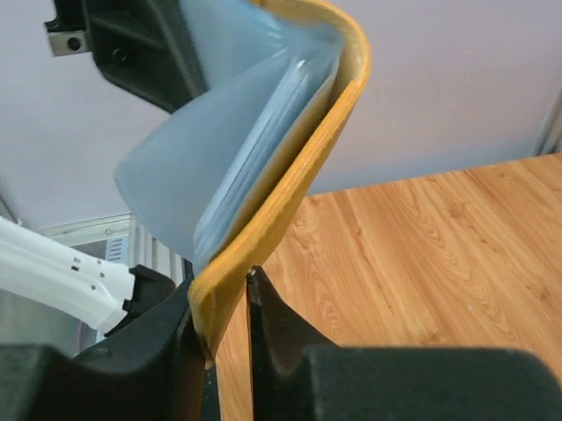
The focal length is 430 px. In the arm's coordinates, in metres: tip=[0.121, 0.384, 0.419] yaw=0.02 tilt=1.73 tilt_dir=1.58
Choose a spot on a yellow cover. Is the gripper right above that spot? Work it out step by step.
Yellow cover: at (217, 286)
Spot straight below the gripper: (229, 276)
Error right in the picture ≈ 0.003 m
Error up in the picture ≈ -0.040 m
Picture right, in the arm's axes = (cos(yaw), sin(yaw)) = (cos(0.02), sin(0.02)) = (1.000, 0.020)
Picture up, in the arm's axes = (-sin(yaw), cos(yaw)) = (-0.020, 1.000)
Move = error right · picture right + error up · picture up = 0.003 · (1.000, 0.020) + (-0.040) · (-0.020, 1.000) = (0.004, -0.040) m
New position = tip + move = (0.121, 0.384) + (0.004, -0.040) = (0.125, 0.344) m
Distance to move = √(0.004² + (-0.040)²) = 0.040 m
Lined up (within 0.02 m)? 0.040 ≥ 0.02, so no
